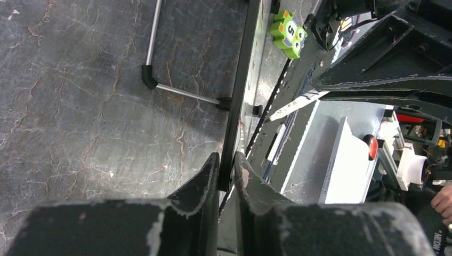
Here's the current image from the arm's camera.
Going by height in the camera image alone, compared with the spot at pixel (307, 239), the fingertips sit higher.
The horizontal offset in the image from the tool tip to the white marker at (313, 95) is 3.1 in to the right.
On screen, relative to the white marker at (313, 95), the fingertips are lower.
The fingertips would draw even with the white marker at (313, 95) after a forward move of 2.9 in.
